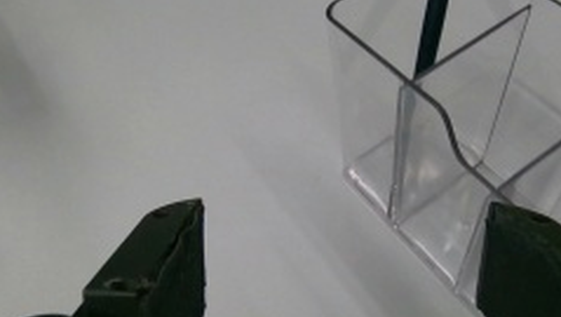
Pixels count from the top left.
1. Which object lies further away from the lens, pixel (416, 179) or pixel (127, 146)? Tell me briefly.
I'd go with pixel (127, 146).
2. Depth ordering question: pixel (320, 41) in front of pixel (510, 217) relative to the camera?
no
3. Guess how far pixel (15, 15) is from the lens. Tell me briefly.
Pixel (15, 15) sits about 0.401 meters away.
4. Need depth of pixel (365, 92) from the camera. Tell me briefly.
0.192 meters from the camera.
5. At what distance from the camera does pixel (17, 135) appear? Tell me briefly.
Looks like 0.327 meters.
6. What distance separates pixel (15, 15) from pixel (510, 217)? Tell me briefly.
Around 0.413 meters.
